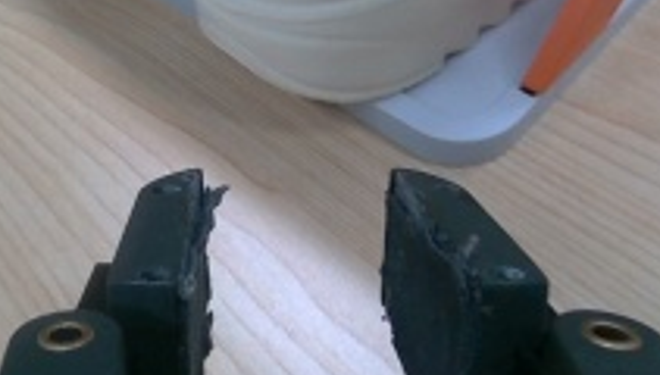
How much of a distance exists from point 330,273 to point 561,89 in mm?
94

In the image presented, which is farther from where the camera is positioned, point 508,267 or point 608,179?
point 608,179

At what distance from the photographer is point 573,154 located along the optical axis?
0.699 ft

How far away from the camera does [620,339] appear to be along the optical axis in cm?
7.5

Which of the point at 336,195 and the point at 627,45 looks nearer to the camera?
the point at 336,195

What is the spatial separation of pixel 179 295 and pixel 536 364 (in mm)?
40

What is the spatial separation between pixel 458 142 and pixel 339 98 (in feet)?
0.12

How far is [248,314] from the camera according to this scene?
19.1 centimetres

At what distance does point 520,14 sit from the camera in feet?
0.76

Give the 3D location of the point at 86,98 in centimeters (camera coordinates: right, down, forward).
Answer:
(-9.0, -3.3, 24.1)

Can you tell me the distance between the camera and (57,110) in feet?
0.78

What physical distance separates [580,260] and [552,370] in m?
0.13

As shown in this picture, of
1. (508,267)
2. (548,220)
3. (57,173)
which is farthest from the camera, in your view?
(57,173)

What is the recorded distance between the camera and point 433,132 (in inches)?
8.13

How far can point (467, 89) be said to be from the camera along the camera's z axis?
0.22 meters

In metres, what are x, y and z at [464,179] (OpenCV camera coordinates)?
(0.039, -0.002, 0.211)

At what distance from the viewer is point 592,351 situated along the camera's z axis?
7.2cm

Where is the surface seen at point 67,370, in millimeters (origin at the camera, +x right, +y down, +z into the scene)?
(-25, 18, 63)

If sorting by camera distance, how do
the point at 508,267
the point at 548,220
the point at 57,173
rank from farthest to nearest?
the point at 57,173 → the point at 548,220 → the point at 508,267

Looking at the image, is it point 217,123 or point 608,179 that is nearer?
point 608,179

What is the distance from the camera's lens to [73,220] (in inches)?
8.34

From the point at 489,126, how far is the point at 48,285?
0.461 ft

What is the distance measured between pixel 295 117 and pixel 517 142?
0.230 ft
